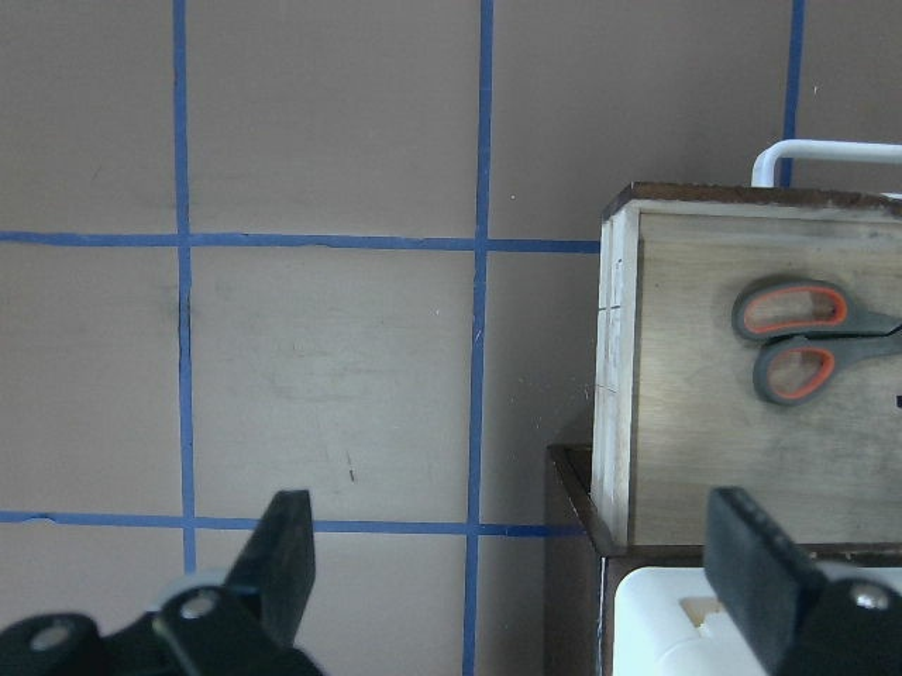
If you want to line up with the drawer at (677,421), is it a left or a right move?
Right
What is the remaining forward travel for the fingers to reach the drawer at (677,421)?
0.250 meters
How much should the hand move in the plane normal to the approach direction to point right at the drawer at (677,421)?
0.118 meters right, then 0.067 meters down
